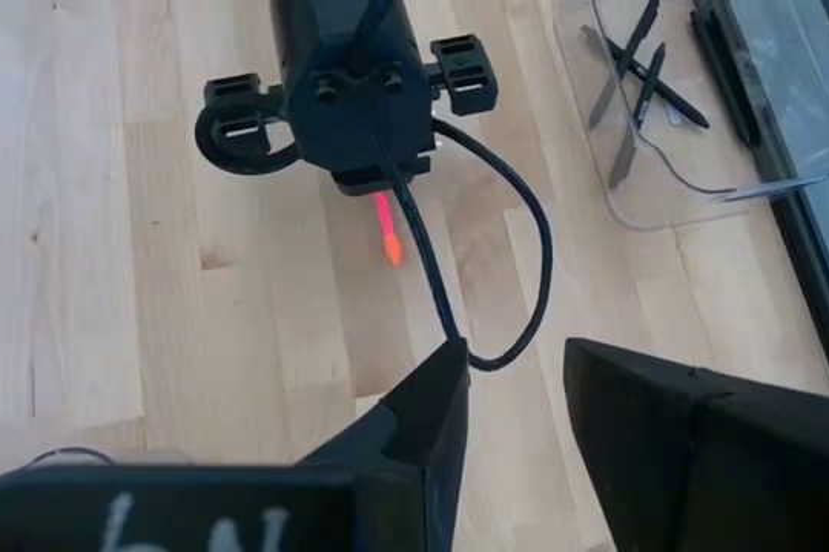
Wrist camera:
Compute the displacement from the fingertips to the black pen seen at x=639, y=69 in the end-effector frame. Tell me briefly. Answer: Go 5.9 in right, 2.9 in up and 15.8 in forward.
